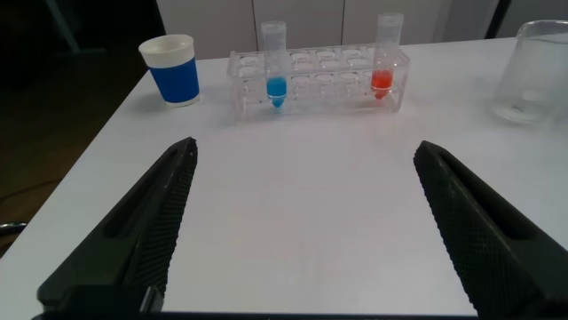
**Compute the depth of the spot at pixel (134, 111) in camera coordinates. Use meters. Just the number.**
0.457

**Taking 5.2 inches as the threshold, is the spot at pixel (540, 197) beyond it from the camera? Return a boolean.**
True

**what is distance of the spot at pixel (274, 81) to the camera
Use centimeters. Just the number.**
38.8

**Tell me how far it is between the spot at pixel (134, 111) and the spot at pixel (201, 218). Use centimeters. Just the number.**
26.7

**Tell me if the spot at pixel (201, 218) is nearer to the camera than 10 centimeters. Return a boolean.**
False

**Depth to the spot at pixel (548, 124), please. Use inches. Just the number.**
14.4

